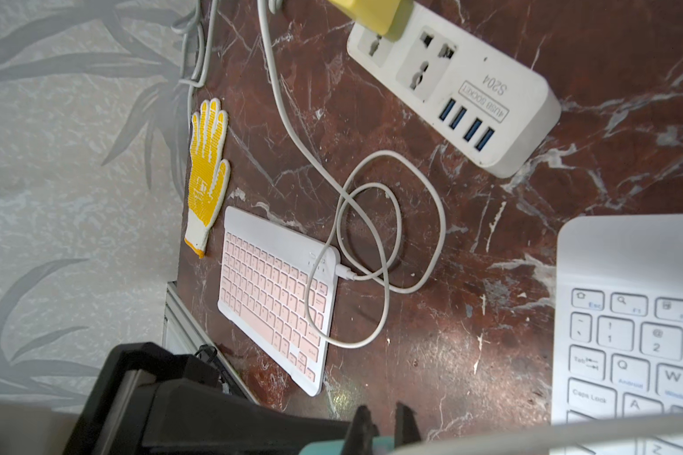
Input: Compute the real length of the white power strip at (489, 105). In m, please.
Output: That's around 0.112 m.
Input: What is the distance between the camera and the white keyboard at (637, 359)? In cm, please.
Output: Close to 14.7 cm.
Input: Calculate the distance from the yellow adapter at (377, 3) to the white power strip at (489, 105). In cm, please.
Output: Approximately 8.9 cm.
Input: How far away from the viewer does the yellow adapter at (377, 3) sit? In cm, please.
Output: It's about 17.8 cm away.
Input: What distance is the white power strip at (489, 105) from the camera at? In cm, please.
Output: It's about 16.4 cm away.
